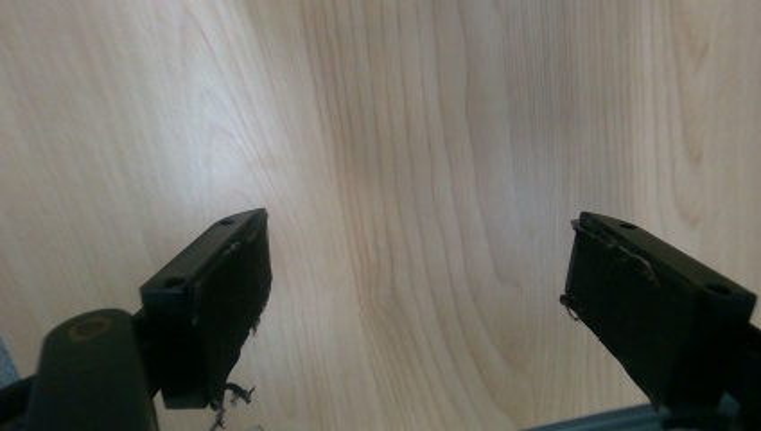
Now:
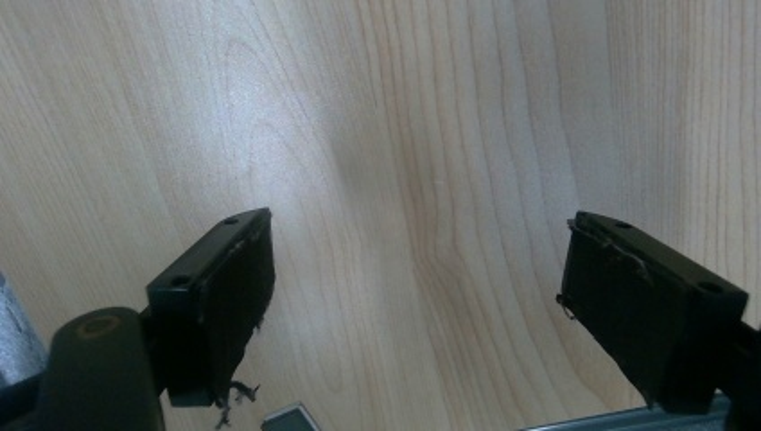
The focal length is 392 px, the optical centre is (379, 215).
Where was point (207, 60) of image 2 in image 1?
[192, 141]
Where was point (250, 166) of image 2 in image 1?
hidden
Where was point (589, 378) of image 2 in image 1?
[502, 401]
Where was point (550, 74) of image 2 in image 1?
[468, 164]
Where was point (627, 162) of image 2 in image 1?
[527, 231]
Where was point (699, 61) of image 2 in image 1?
[577, 160]
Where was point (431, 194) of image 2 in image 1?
[375, 253]
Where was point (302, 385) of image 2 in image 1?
[261, 410]
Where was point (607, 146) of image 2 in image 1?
[512, 219]
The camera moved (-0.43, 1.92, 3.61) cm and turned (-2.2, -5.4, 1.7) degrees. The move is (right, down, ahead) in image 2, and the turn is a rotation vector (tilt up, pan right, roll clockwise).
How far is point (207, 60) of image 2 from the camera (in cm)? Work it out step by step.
In image 1: (192, 141)
Lens distortion: small
With the camera's turn undone = (192, 141) rotated by (2.2, 5.4, -1.7) degrees = (232, 133)
Disparity in y = 133 - 60 = 73 px
Pixels from centre = 133 - 215 = -82 px
Depth = (focal length * move down - pixels from centre * move ahead) / disparity = (392 * 1.92 - (-82) * 3.61) / 73 = (752.64 - (-296.02)) / 73 = 1048.66 / 73 = 14.4 cm
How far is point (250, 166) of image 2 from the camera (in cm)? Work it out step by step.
In image 1: hidden, so can't triangulate
Depth ≈ 15.2 cm
